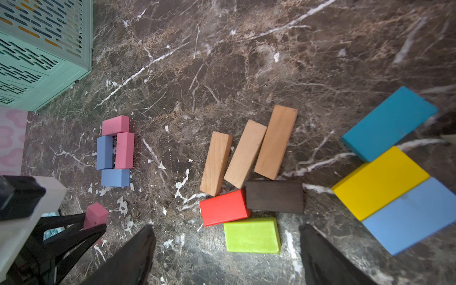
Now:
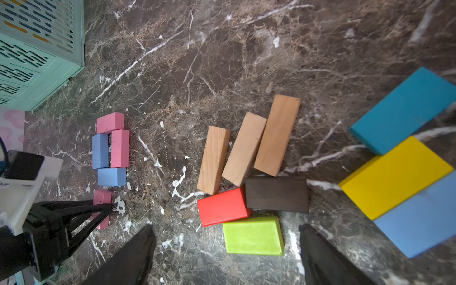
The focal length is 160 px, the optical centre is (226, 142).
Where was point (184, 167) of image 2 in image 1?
[187, 169]
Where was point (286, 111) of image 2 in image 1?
[284, 120]
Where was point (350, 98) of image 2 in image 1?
[342, 111]
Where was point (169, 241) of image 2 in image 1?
[171, 241]
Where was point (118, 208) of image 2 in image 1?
[120, 208]
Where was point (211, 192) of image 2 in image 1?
[213, 194]
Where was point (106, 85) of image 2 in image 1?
[113, 89]
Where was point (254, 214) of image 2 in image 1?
[253, 215]
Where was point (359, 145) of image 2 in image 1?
[349, 153]
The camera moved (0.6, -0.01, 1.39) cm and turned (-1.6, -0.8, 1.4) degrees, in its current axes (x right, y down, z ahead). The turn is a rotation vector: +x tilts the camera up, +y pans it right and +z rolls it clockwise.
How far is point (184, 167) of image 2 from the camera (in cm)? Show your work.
Same point in image 1: (187, 169)
Lens distortion: small
With the camera's turn undone = (187, 169) rotated by (1.6, 0.8, -1.4) degrees = (190, 165)
Disparity in x = 190 - 184 = 6 px, too small to triangulate
Depth by eye ≈ 22.7 cm
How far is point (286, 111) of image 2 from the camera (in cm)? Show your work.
Same point in image 1: (284, 120)
Lens distortion: small
With the camera's turn undone = (284, 120) rotated by (1.6, 0.8, -1.4) degrees = (286, 114)
Disparity in y = 114 - 111 = 3 px, too small to triangulate
Depth by eye ≈ 15.7 cm
